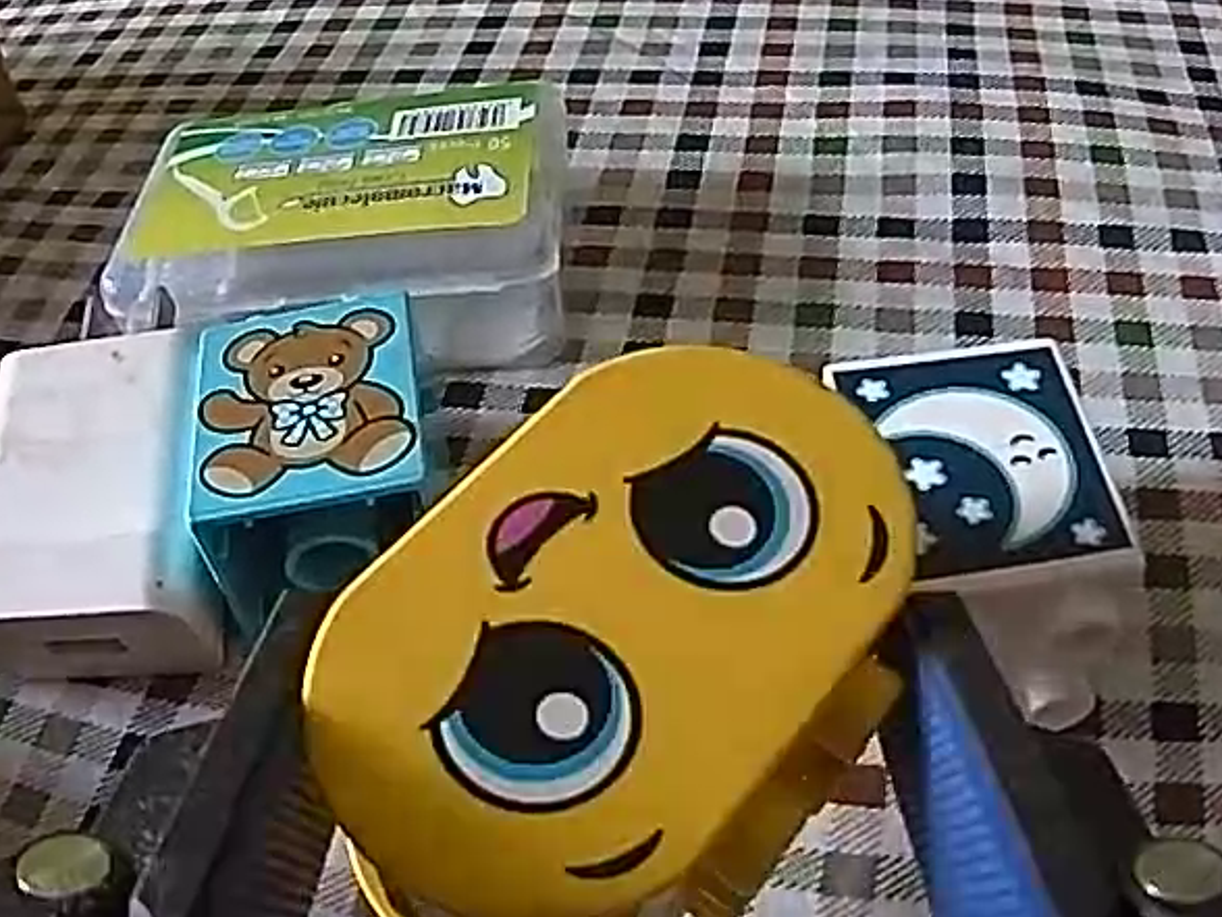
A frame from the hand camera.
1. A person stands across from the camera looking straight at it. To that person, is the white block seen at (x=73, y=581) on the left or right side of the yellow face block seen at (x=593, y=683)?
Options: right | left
right
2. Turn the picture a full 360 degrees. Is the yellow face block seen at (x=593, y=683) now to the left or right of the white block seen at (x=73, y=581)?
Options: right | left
right
